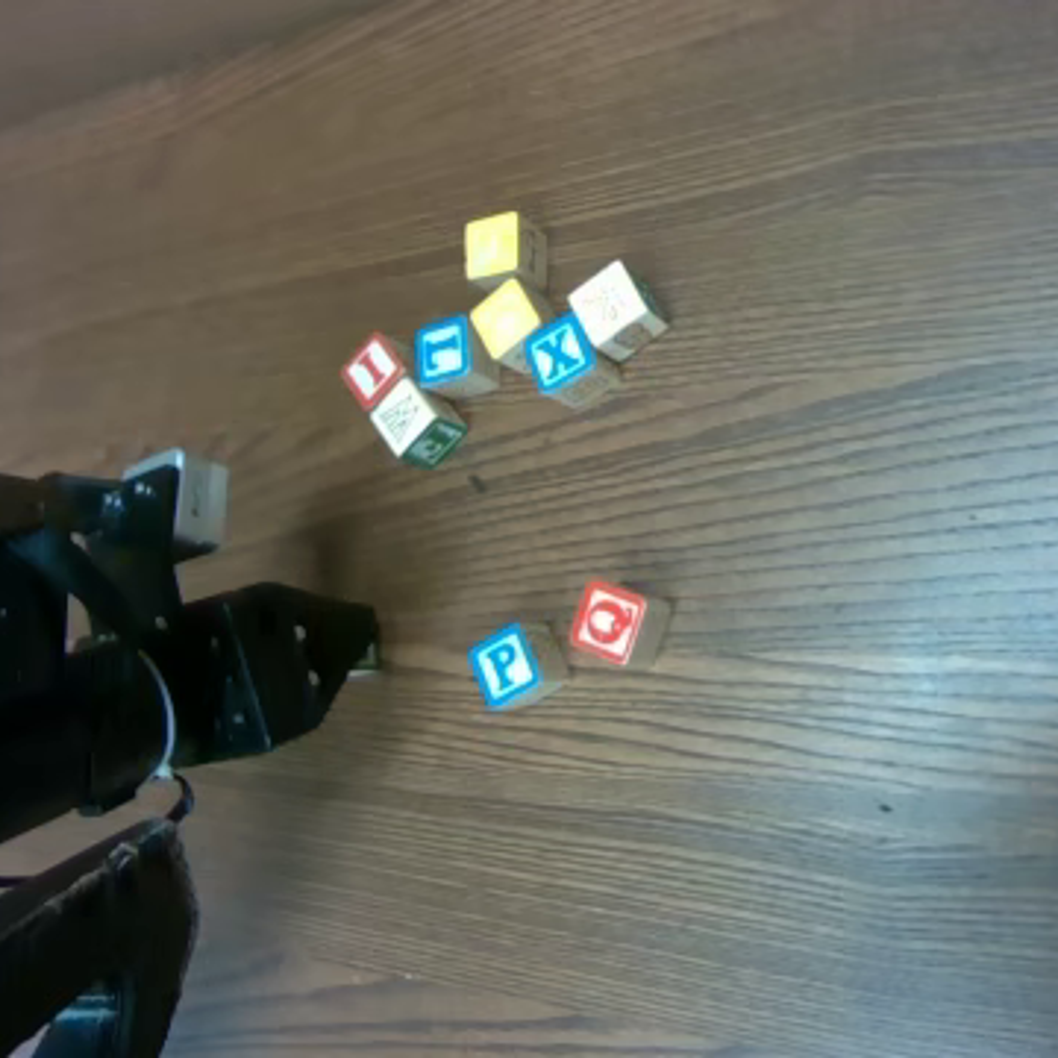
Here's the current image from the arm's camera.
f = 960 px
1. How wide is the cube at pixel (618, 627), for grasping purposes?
About 3.8 centimeters across.
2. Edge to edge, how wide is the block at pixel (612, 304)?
The block at pixel (612, 304): about 3.4 centimeters.
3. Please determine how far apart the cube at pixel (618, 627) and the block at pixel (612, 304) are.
Around 14.5 centimeters.
